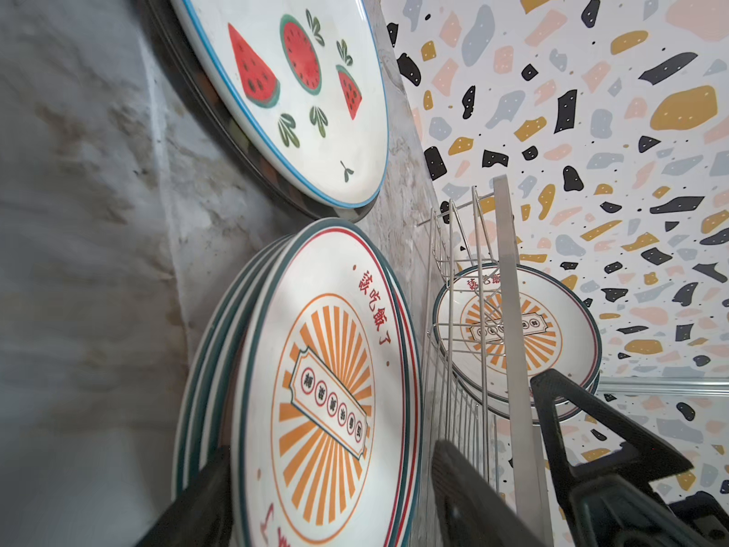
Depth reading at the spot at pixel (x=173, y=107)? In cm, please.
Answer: 13.1 cm
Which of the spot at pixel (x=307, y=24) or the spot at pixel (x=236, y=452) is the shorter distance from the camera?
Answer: the spot at pixel (x=236, y=452)
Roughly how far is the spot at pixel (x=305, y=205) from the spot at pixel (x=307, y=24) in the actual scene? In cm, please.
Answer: 12.7 cm
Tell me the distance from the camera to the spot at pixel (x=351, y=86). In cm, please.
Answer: 25.5 cm
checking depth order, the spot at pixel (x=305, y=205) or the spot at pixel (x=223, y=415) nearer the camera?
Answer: the spot at pixel (x=223, y=415)
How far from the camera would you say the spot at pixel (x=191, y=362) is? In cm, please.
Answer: 12.2 cm
